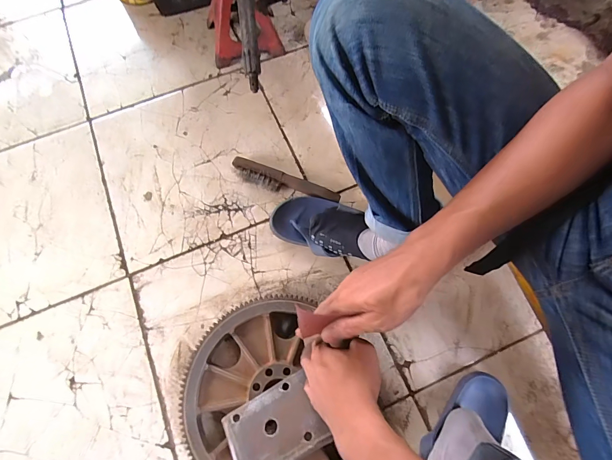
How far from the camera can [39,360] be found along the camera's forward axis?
61.1 cm

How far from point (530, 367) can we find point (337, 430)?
466mm

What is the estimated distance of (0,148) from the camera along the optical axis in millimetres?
751

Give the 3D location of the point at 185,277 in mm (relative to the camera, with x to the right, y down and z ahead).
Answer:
(-237, 92, 664)

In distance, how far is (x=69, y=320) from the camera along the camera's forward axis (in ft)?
2.076

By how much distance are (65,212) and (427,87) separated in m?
0.731

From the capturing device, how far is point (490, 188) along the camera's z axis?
11.93 inches

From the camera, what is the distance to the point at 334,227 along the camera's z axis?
62.6 centimetres

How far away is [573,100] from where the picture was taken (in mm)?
285

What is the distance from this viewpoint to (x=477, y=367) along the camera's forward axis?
600mm

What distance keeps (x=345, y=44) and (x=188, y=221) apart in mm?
502

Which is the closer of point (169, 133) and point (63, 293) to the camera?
point (63, 293)

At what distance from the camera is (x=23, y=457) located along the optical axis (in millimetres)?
562

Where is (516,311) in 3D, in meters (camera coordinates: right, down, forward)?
(0.387, 0.151, 0.622)

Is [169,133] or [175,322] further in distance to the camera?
[169,133]

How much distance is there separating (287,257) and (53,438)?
19.74 inches

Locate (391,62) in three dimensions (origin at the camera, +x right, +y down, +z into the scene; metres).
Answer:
(0.077, -0.150, 0.302)

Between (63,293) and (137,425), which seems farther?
(63,293)

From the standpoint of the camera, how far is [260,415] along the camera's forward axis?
52.2cm

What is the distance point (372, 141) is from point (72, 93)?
789mm

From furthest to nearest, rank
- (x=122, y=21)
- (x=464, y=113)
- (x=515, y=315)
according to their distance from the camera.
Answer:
(x=122, y=21)
(x=515, y=315)
(x=464, y=113)

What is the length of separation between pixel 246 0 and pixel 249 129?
267 millimetres

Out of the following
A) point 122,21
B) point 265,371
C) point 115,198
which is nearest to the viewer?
point 265,371
